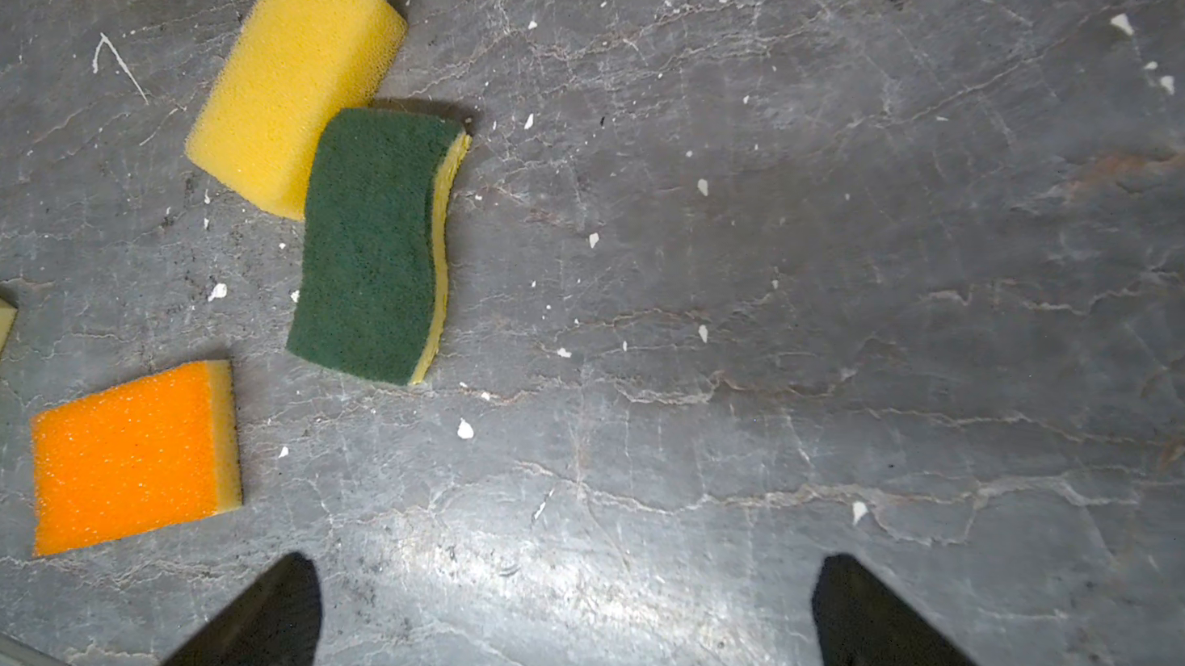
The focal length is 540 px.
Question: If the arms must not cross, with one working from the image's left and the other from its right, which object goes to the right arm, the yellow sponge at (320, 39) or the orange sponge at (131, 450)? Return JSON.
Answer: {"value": "the yellow sponge"}

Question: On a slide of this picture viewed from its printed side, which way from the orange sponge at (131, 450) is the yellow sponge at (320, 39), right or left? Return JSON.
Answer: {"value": "right"}

